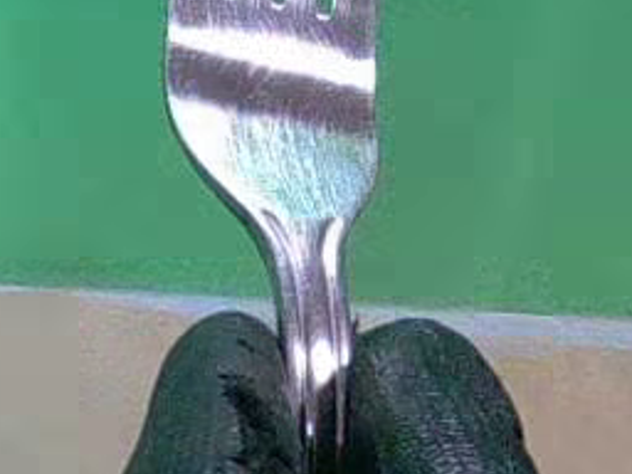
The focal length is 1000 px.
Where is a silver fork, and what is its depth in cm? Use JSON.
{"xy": [267, 75], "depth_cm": 11.5}
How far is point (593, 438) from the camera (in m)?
0.322
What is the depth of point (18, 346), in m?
0.343
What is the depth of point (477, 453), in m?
0.071
